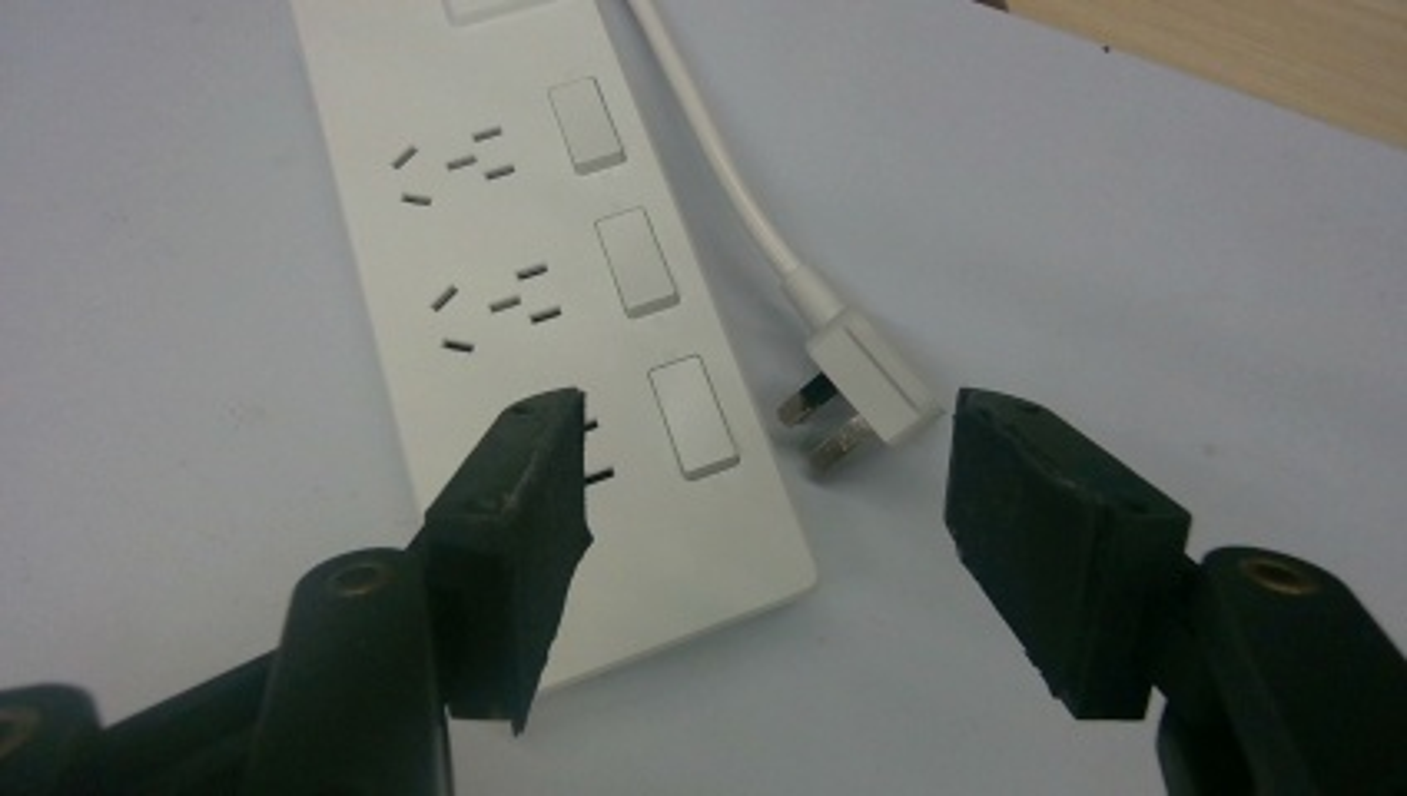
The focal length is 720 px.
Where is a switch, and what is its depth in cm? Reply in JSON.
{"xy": [701, 439], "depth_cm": 17.4}
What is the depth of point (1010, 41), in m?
0.236
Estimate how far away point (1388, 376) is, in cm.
20.7
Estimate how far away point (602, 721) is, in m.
0.181
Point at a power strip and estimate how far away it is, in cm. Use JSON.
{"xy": [535, 290], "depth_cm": 18.6}
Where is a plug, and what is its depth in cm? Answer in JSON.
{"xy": [867, 373], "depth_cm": 17.0}
